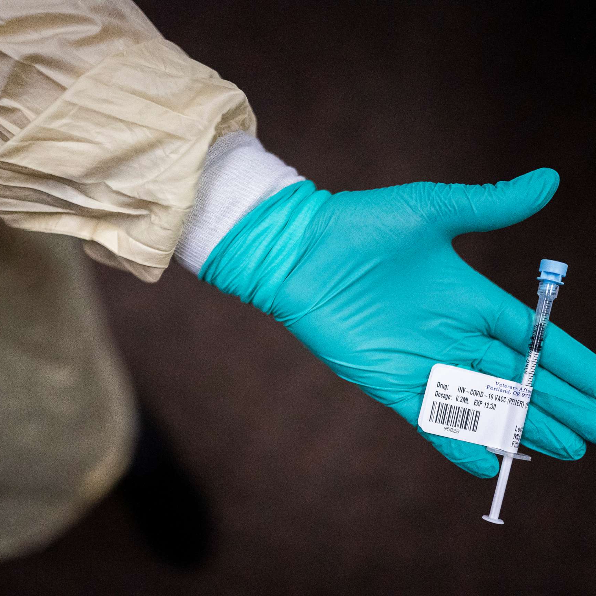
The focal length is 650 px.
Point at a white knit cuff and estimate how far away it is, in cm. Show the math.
Pixel: (228, 193)
Endpoints: (178, 261), (261, 145)
Apparent size = √((261 − 178)² + (261 − 145)²) = 143 px
True size ≈ 6.9 cm
Depth = focal length × true size / apparent size = 650 × 6.9 / 143 = 31.4 cm
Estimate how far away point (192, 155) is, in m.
0.269
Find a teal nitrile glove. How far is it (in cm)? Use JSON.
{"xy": [414, 301], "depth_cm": 35.2}
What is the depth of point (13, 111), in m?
0.264
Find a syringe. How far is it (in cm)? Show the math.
Pixel: (530, 365)
Endpoints: (492, 522), (555, 261)
Apparent size = √((555 − 492)² + (522 − 261)²) = 268 px
True size ≈ 13.4 cm
Depth = focal length × true size / apparent size = 650 × 13.4 / 268 = 32.5 cm
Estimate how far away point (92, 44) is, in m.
0.264
